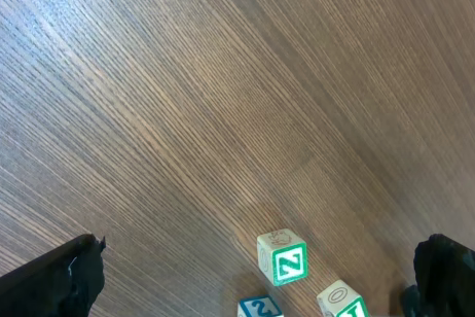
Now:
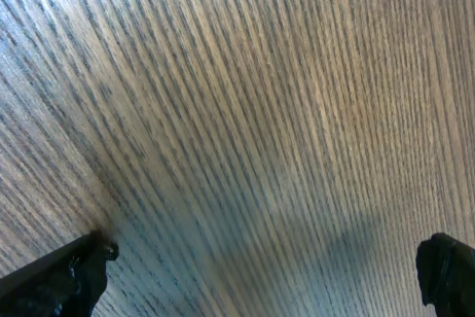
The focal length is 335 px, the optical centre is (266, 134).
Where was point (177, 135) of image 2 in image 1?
[125, 92]
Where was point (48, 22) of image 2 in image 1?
[63, 61]
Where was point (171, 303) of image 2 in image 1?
[151, 176]
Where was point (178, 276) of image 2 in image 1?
[149, 160]
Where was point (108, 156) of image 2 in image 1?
[100, 108]
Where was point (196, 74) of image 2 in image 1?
[124, 65]
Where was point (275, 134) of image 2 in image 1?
[167, 81]
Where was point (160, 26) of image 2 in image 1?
[104, 51]
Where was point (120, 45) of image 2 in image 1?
[91, 62]
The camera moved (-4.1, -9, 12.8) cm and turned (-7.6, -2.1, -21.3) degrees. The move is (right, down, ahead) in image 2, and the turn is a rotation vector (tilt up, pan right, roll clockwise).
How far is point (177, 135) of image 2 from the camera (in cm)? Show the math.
Same point in image 1: (125, 92)
Lens distortion: small
With the camera's turn undone = (125, 92) rotated by (7.6, 2.1, 21.3) degrees = (168, 0)
Disparity in y = 0 - 135 = -135 px
Pixels from centre = 0 - 134 = -134 px
Depth = (focal length * move down - pixels from centre * move ahead) / disparity = (335 * (-9) - (-134) * 12.8) / (-135) = (-3015 - (-1715.2)) / (-135) = -1299.8 / (-135) = 9.6 cm
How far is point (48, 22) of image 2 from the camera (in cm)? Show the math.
Same point in image 1: (63, 61)
Lens distortion: small
With the camera's turn undone = (63, 61) rotated by (7.6, 2.1, 21.3) degrees = (119, -54)
Disparity in y = -54 - 22 = -76 px
Pixels from centre = -54 - 134 = -188 px
Depth = (focal length * move down - pixels from centre * move ahead) / disparity = (335 * (-9) - (-188) * 12.8) / (-76) = (-3015 - (-2406.4)) / (-76) = -608.6 / (-76) = 8.0 cm
